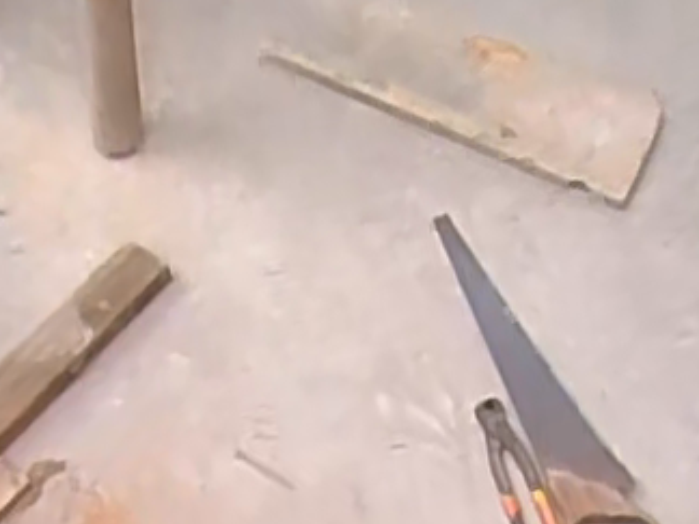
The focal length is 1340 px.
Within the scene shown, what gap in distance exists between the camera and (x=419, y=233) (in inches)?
58.38

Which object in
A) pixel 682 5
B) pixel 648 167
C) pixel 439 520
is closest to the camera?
pixel 439 520

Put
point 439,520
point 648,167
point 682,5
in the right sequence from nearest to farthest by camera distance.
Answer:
point 439,520
point 648,167
point 682,5

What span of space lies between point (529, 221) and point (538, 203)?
24 mm

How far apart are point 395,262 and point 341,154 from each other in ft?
0.499

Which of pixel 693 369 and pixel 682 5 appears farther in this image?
pixel 682 5

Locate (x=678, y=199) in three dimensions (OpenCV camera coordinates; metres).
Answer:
(0.374, -0.071, 1.500)

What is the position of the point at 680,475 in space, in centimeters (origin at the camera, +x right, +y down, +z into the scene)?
(33.2, 21.5, 132.7)

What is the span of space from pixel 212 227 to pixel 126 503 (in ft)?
1.069

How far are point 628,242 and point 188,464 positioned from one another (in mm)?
537

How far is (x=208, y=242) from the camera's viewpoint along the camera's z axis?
1.502 m

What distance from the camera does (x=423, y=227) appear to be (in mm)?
1483

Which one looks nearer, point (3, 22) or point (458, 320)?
point (458, 320)

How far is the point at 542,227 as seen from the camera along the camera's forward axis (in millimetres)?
1489

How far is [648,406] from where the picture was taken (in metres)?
1.363

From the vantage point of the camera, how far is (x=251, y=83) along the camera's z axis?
158.0cm

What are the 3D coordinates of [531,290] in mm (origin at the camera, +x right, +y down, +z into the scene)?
(199, 31, 1451)

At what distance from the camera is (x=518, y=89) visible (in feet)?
5.174

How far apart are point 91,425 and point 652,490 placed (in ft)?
1.875

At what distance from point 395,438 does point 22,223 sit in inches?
19.14

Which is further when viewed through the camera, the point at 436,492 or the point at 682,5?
the point at 682,5

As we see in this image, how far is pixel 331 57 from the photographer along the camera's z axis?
1596 millimetres

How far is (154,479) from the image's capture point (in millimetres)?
1374
